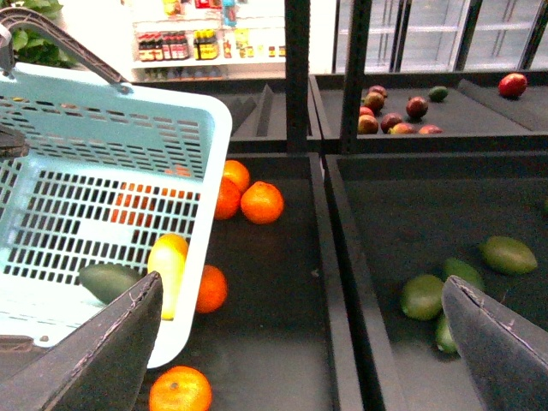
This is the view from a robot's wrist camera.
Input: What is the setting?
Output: It looks like the produce section of a grocery store.
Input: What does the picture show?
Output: A gripper's view of dark display bins holding orange, green and reddish produce, with a tilted pale basket on the left containing a yellow item and a dark green one.
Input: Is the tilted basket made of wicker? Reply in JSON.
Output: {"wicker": false, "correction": "The basket is plastic."}
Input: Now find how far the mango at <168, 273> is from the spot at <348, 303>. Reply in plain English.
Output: Best guess: 11.7 inches.
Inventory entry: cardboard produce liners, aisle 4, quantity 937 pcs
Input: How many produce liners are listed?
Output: The entry lists 937 pcs of produce liners.
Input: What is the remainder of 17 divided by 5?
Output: It is 2.
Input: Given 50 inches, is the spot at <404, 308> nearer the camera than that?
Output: yes
